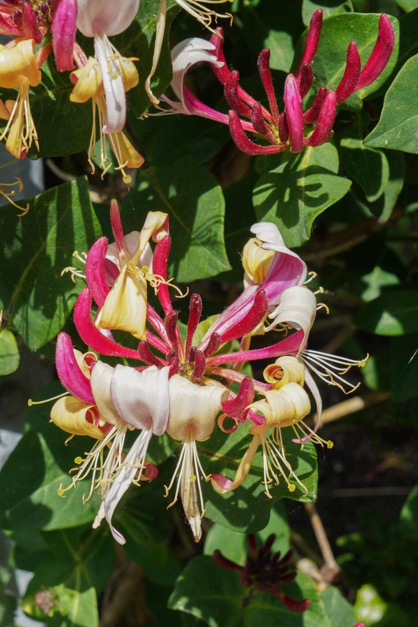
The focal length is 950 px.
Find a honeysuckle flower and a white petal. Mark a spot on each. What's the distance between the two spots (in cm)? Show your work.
Honeysuckle flower: pixel (293, 93), depth ≈ 22.3 cm
White petal: pixel (111, 90), depth ≈ 19.9 cm
Gap across the image ≈ 4.1 cm
Depth gap = 22.3 - 19.9 = 2.4 cm
Straight-line distance = √(gap across the image² + depth gap²) = √(4.1² + 2.4²) = 4.8 cm
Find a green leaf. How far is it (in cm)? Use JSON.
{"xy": [185, 217], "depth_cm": 25.4}
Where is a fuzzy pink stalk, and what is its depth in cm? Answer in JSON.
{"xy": [262, 353], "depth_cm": 21.7}
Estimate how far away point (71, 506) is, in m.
0.263
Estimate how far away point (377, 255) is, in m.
0.332
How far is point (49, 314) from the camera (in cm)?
23.9
